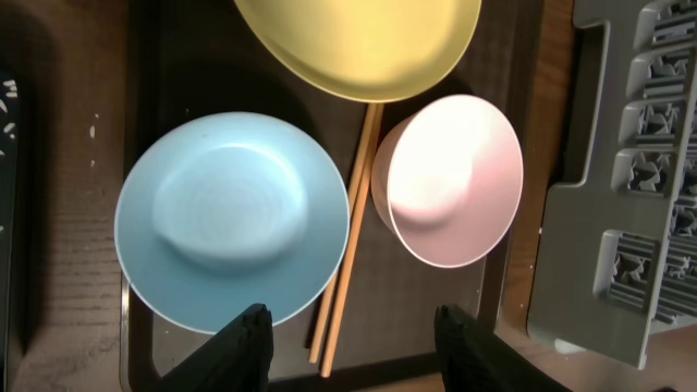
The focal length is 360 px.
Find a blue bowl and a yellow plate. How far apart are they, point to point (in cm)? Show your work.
Blue bowl: at (231, 227), depth ~ 22.8 cm
Yellow plate: at (374, 49), depth ~ 24.6 cm
Gap across the image ~ 15.3 cm
Depth gap = 24.6 - 22.8 = 1.8 cm
Straight-line distance = sqrt(gap across the image**2 + depth gap**2) = sqrt(15.3**2 + 1.8**2) = 15.4 cm
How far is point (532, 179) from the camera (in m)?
0.343
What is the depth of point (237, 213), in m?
0.229
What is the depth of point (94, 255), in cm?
20.3
